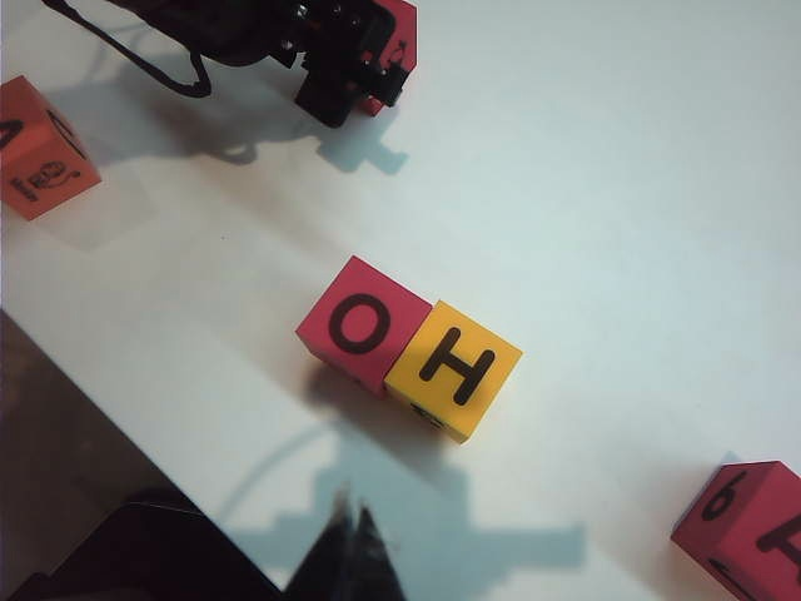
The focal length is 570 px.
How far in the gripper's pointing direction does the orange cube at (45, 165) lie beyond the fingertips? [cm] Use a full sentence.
Along where the gripper points, the separation between its tips and the orange cube at (45, 165) is 25.7 centimetres.
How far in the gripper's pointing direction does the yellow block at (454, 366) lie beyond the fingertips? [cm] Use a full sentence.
Along where the gripper points, the separation between its tips and the yellow block at (454, 366) is 15.7 centimetres.
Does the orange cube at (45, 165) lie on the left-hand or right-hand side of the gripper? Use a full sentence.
To center on the orange cube at (45, 165), the arm must translate left.
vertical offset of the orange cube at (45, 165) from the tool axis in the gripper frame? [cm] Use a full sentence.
In the gripper's frame, the vertical correction needed to align with the orange cube at (45, 165) is 2.6 centimetres down.
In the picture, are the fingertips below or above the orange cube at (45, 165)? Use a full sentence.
In the picture, the fingertips are below the orange cube at (45, 165).
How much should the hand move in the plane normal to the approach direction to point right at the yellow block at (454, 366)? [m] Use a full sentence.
The sideways and vertical offset from the gripper's axis to the yellow block at (454, 366) is 0.029 metres right and 0.091 metres down.
